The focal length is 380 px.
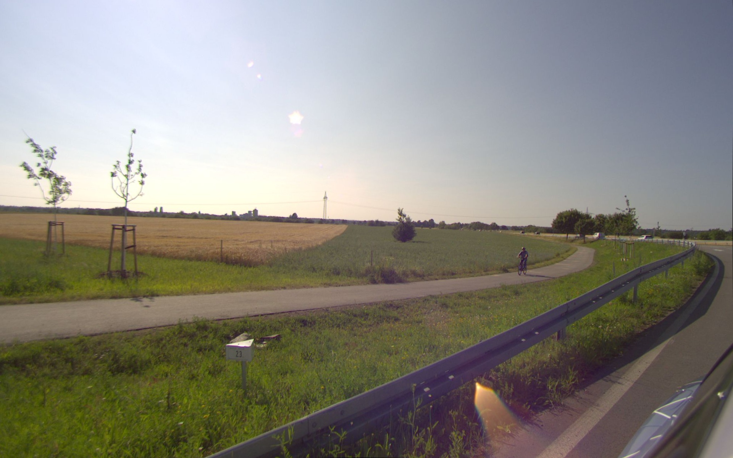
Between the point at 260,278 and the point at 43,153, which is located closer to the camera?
the point at 260,278

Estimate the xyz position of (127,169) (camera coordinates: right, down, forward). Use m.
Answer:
(-8.23, -1.87, 13.33)

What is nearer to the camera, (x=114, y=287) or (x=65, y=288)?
(x=65, y=288)

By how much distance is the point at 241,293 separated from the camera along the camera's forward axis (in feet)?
35.2

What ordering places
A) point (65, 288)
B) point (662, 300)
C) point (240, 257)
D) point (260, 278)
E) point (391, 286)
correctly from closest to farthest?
point (662, 300), point (65, 288), point (260, 278), point (391, 286), point (240, 257)

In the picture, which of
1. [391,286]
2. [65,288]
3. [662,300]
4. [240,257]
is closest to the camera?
[662,300]

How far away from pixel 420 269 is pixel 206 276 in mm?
10313

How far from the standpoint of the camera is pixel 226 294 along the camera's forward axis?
34.5ft

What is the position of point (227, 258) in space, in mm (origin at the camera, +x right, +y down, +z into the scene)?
(-6667, 1635, 18812)

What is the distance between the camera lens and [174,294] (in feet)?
33.0

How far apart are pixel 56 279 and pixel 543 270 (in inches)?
1097

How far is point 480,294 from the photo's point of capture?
13.2 metres

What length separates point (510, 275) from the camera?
73.0 ft

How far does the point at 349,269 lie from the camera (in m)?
17.2

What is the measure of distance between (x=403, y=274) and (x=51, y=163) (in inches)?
735

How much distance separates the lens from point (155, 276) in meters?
13.3

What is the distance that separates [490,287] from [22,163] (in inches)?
920

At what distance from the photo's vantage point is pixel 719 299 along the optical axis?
818 centimetres

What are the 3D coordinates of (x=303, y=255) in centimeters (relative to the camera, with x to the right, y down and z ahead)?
(-341, 171, 2226)

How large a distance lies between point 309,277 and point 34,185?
15.7 metres

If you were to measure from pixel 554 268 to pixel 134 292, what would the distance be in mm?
28983

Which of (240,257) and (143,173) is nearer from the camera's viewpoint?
(143,173)

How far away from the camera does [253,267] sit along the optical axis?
59.1ft
